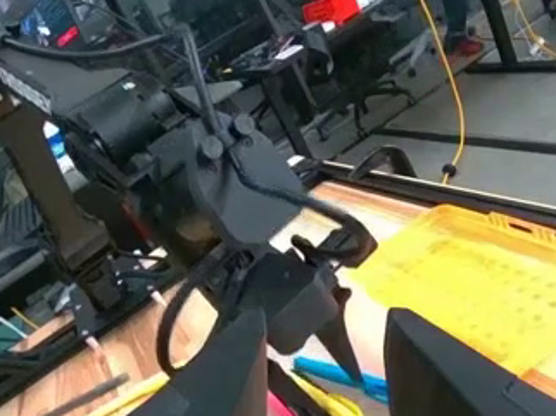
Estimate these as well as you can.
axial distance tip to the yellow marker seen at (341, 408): 25.1 centimeters.
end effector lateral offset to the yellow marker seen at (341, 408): Right by 4.2 centimeters.
